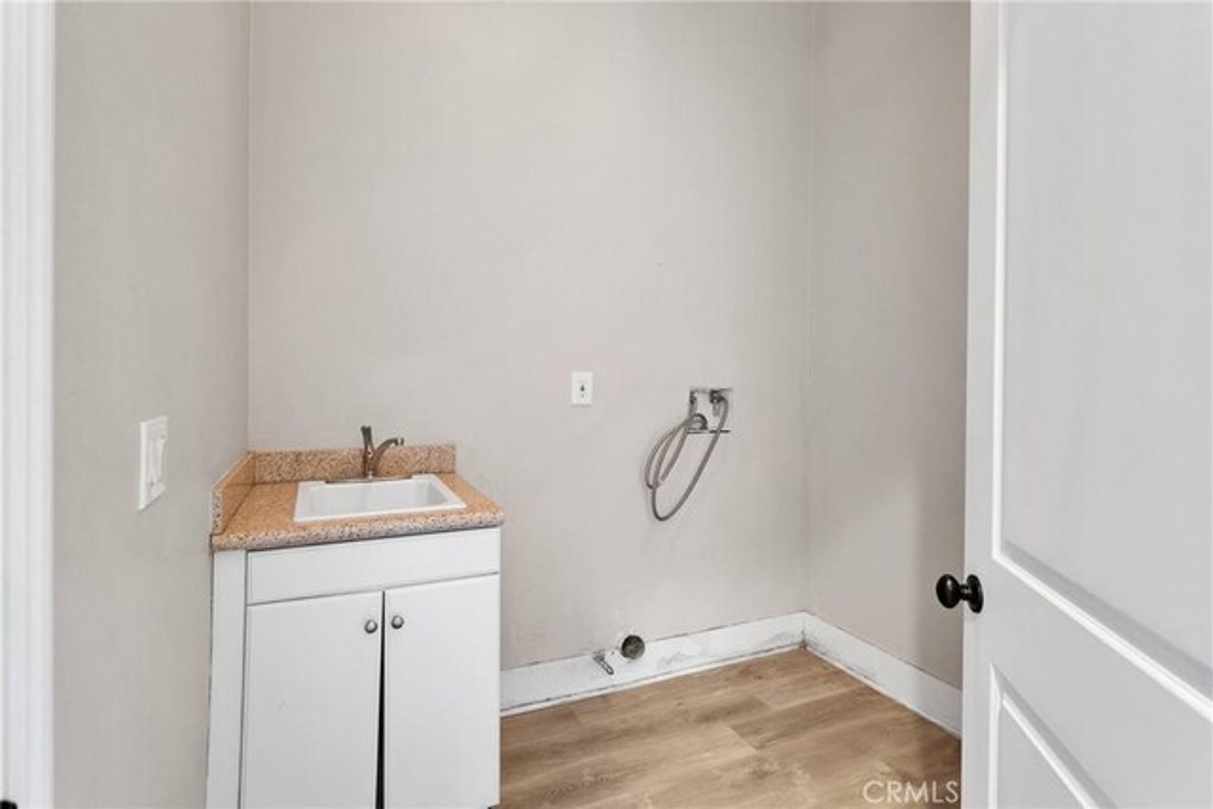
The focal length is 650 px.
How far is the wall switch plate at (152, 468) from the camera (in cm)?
91.6
